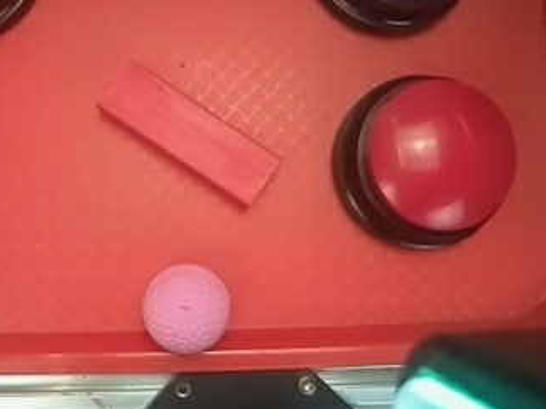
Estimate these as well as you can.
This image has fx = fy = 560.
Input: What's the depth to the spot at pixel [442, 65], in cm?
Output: 31.1 cm
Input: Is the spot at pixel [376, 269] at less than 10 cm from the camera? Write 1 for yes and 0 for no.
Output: 0
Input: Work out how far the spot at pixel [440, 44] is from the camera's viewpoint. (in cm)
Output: 31.2 cm
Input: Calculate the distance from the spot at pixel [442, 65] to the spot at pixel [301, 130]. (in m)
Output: 0.085 m
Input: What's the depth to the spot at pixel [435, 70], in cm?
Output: 31.0 cm
